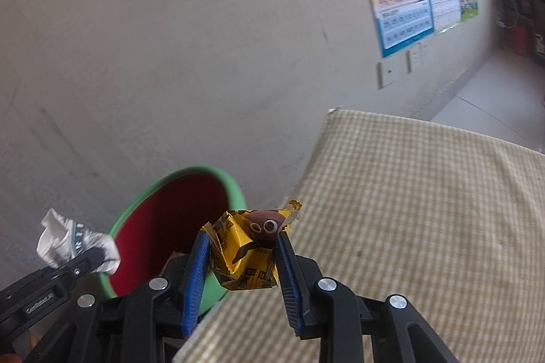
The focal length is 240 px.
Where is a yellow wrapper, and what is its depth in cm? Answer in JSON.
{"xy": [243, 236], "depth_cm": 12.0}
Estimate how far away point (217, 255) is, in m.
0.118
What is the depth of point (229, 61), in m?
0.419
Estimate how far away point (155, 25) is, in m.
0.328
